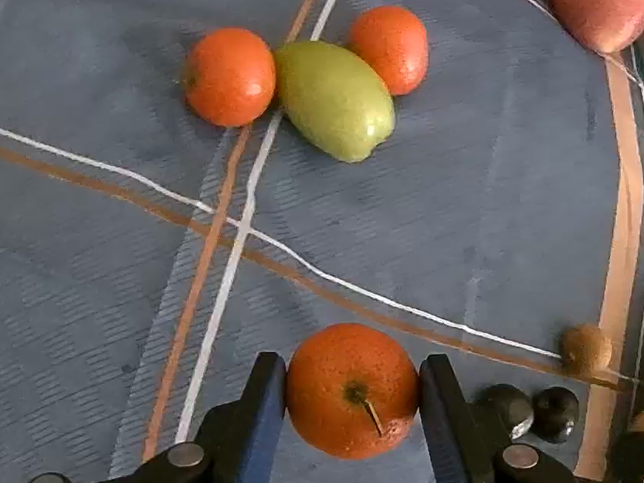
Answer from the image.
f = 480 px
The oblong green fruit at 332,95 is staying where it is; to get the orange at 354,396 there, must it go farther from the camera or closer to it?
=> Farther
Would you say the oblong green fruit at 332,95 is narrower than 2 cm?
=> Nope
in the photo, does the orange at 354,396 have to go down or up to get to the oblong green fruit at 332,95?
=> Up
